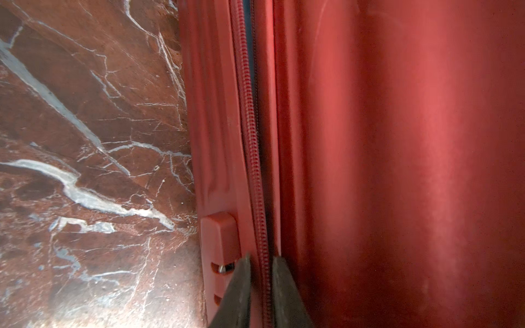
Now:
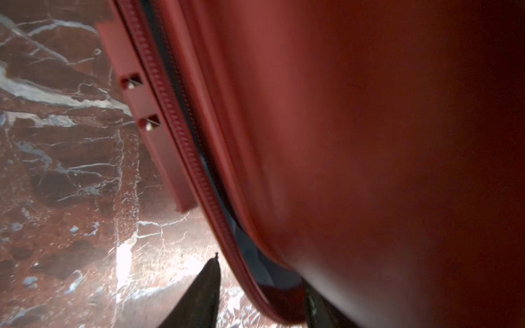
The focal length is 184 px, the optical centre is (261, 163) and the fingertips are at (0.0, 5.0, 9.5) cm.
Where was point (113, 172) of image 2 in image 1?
[130, 280]
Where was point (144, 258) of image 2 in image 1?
out of view
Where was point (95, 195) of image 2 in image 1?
[105, 306]
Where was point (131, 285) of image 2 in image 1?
out of view
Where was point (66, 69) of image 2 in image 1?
[127, 181]
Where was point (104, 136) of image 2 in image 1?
[135, 243]
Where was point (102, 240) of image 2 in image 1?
out of view
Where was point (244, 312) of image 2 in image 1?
out of view
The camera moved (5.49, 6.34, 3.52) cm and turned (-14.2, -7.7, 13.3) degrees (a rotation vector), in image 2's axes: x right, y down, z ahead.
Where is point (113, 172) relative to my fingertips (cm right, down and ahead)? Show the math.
In image 1: (130, 280)
Lens distortion: small
With the camera's turn undone = (130, 280) rotated by (14.2, 7.7, -13.3) degrees = (196, 237)
Shift in x = 196 - 113 = 83 px
Pixels from centre = 196 - 261 = -65 px
Depth = (focal length × move right - pixels from centre × move ahead) / shift = (184 × 5.49 - (-65) × 3.52) / 83 = (1010.16 - (-228.8)) / 83 = 1238.96 / 83 = 14.9 cm
Right of the camera = (x - centre x) × depth / focal length = (113 - 261) × 14.9 / 184 = -12.0 cm
Down from the camera = (y - centre y) × depth / focal length = (172 - 163) × 14.9 / 184 = 0.7 cm
From the fingertips = (right, down, depth) - fingertips = (-12.0, 0.7, 14.9) - (0.0, 5.0, 9.5) = (-12.0, -4.3, 5.4) cm
Between the fingers? no
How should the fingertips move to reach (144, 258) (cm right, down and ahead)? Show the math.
In image 1: out of view, so can't triangulate
Estimated depth ≈ 16.2 cm
Right of the camera ≈ -10.3 cm
Down from the camera ≈ 7.9 cm
From the fingertips = (right, down, depth) - fingertips = (-10.3, 7.9, 16.2) - (0.0, 5.0, 9.5) = (-10.3, 2.9, 6.7) cm
Between the fingers? no
